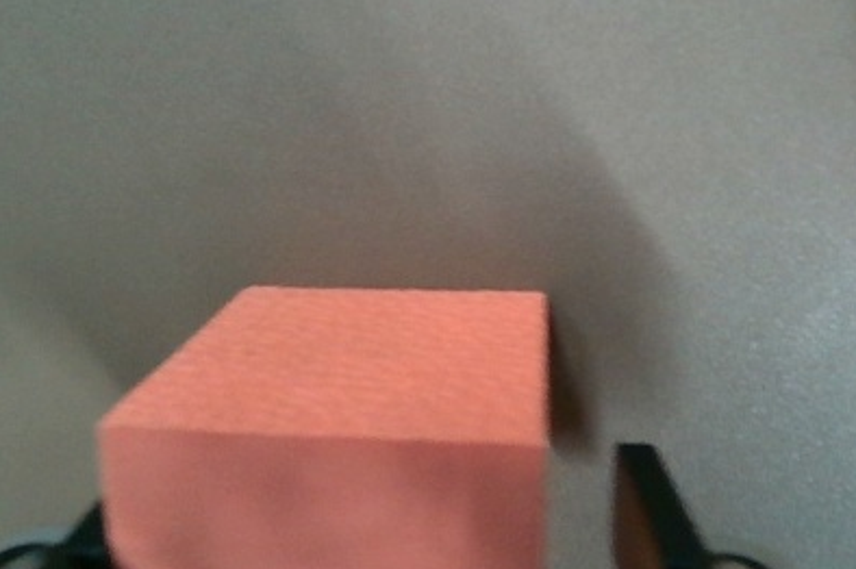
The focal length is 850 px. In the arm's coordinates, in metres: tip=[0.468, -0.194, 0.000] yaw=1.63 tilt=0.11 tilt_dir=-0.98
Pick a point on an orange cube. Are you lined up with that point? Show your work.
Orange cube: at (326, 487)
Going straight down, the gripper lands at: (409, 476)
Gap right in the image ≈ -0.001 m
Gap up in the image ≈ 0.030 m
Image right, in the arm's axes = (cos(yaw), sin(yaw)) = (cos(1.63), sin(1.63)) = (-0.059, 0.998)
Image up, in the arm's axes = (-sin(yaw), cos(yaw)) = (-0.998, -0.059)
Move = gap right × image right + gap up × image up = -0.001 × (-0.059, 0.998) + 0.030 × (-0.998, -0.059) = (-0.030, -0.003) m
Target = tip + move = (0.468, -0.194) + (-0.030, -0.003) = (0.438, -0.197) m
Length of the move = √((-0.030)² + (-0.003)²) = 0.030 m
Lined up (within 0.02 m)? 0.030 ≥ 0.02, so no
